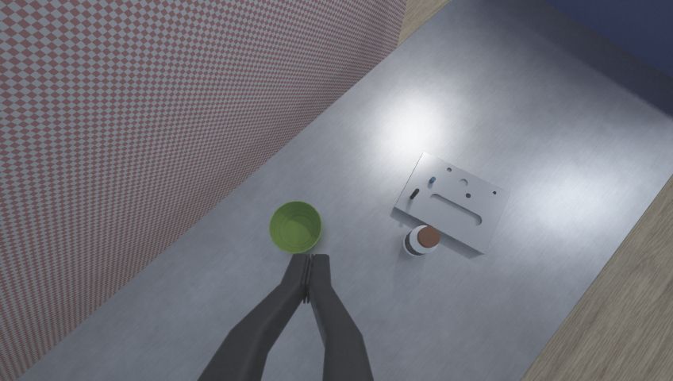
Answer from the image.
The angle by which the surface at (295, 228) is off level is 0°.
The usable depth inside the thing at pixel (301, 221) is 4 cm.
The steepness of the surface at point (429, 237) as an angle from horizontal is 0°.
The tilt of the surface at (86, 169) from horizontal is 90°.
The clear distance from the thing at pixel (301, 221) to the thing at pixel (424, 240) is 14 cm.
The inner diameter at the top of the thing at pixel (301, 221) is 9 cm.
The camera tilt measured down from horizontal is 73°.
